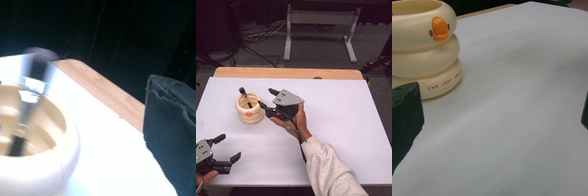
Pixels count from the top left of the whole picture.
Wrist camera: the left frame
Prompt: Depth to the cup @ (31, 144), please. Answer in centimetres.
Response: Around 22.2 centimetres.

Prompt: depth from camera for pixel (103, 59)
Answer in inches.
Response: Around 58.6 inches.

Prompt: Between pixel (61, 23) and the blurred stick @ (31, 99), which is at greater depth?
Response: Pixel (61, 23).

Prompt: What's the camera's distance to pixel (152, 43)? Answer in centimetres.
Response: Around 144.1 centimetres.

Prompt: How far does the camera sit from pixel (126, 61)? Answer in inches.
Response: Around 58.8 inches.

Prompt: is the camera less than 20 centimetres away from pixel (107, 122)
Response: No.

